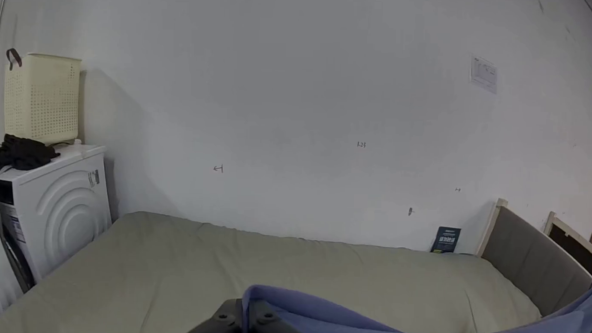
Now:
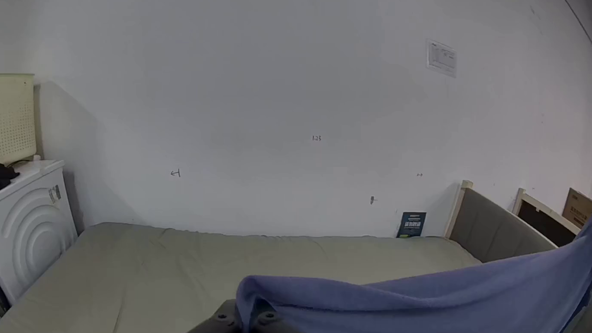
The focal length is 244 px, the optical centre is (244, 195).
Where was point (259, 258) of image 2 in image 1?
[297, 259]
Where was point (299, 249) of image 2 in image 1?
[336, 254]
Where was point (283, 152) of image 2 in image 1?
[328, 156]
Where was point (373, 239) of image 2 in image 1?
[407, 251]
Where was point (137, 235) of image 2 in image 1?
[175, 226]
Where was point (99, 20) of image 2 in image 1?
[151, 12]
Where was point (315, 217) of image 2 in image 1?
[353, 224]
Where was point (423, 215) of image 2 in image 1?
[458, 231]
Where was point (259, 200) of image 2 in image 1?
[300, 202]
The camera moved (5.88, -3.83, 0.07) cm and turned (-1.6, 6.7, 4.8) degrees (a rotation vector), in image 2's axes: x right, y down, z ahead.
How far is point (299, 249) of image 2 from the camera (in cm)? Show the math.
Same point in image 1: (336, 254)
Lens distortion: too large to triangulate
Depth ≈ 104.8 cm
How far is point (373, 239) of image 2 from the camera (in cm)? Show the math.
Same point in image 1: (407, 251)
Lens distortion: too large to triangulate
Depth ≈ 113.8 cm
